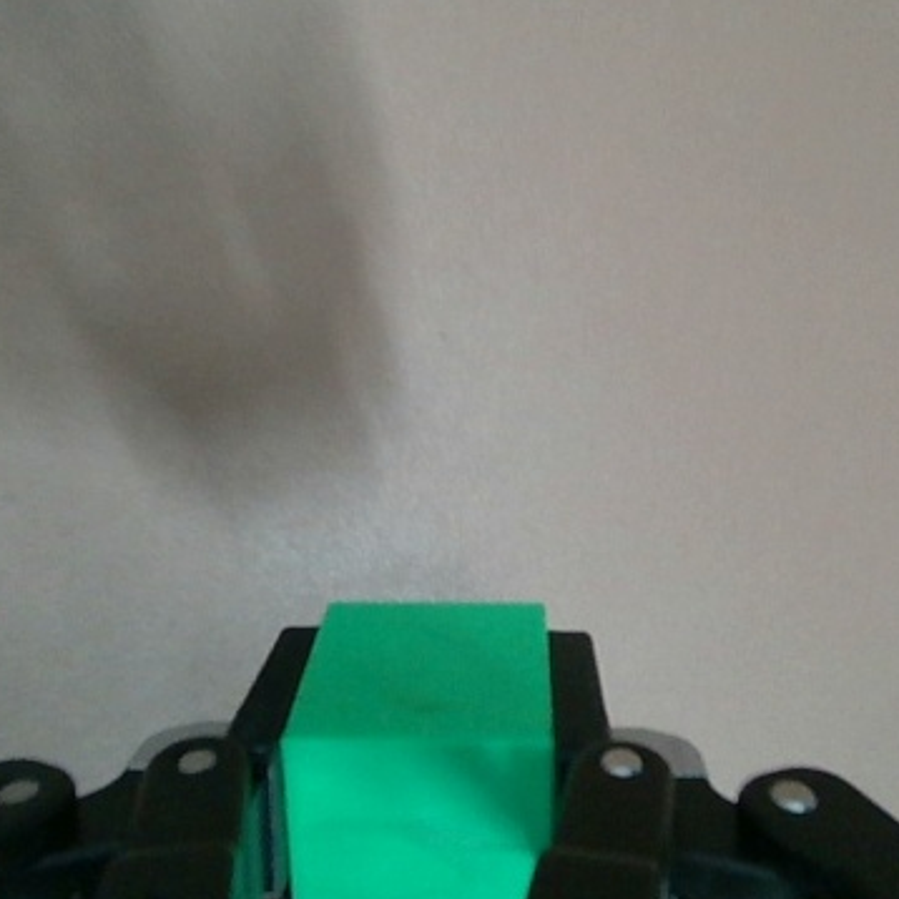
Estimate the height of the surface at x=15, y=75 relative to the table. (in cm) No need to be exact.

Its height is 0 cm.

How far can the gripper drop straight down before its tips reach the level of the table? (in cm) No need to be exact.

The drop is 6 cm.

